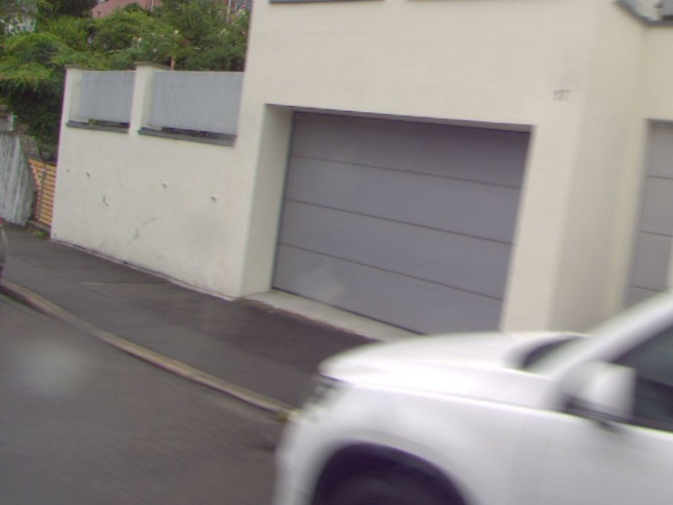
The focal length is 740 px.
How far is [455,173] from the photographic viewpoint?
7850 millimetres

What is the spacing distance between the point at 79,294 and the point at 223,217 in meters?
1.90

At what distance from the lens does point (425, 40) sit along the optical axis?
7650mm

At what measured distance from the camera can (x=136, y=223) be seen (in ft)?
39.1

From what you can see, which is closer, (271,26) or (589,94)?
(589,94)

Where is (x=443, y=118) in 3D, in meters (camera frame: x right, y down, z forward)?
(1.09, -1.32, 7.49)

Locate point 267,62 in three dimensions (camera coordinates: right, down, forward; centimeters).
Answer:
(-82, -228, 953)

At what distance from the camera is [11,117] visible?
74.6 feet

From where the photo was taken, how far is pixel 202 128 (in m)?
10.8

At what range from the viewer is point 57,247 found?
13309 millimetres

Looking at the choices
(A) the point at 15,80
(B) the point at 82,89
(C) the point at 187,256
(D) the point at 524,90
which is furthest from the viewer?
(A) the point at 15,80

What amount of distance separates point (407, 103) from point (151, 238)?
205 inches

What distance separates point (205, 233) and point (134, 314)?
86.5 inches

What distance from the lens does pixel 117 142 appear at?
1245 centimetres

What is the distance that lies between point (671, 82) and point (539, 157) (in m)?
1.66

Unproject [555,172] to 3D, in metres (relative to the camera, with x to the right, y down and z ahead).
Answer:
(1.96, -0.68, 6.41)

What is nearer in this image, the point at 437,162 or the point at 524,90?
the point at 524,90

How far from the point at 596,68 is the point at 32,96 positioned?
15948 millimetres

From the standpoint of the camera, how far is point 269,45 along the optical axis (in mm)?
9493

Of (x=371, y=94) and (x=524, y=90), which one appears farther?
(x=371, y=94)

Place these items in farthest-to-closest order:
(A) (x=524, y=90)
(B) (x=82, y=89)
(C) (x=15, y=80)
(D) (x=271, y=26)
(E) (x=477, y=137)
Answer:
(C) (x=15, y=80)
(B) (x=82, y=89)
(D) (x=271, y=26)
(E) (x=477, y=137)
(A) (x=524, y=90)

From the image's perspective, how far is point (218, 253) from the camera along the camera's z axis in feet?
33.4

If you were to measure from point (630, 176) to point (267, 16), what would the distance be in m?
4.98
